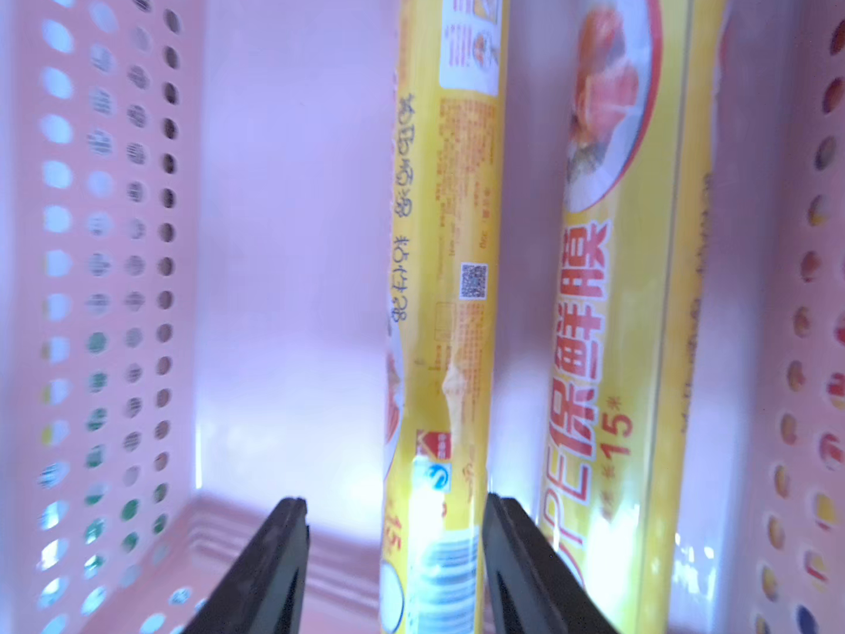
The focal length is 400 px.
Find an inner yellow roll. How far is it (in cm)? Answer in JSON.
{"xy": [444, 260], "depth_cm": 12.8}
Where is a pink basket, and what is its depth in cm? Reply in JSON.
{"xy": [104, 260], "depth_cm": 16.2}
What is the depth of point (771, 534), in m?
0.121
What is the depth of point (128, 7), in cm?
16.2
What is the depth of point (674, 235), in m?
0.109
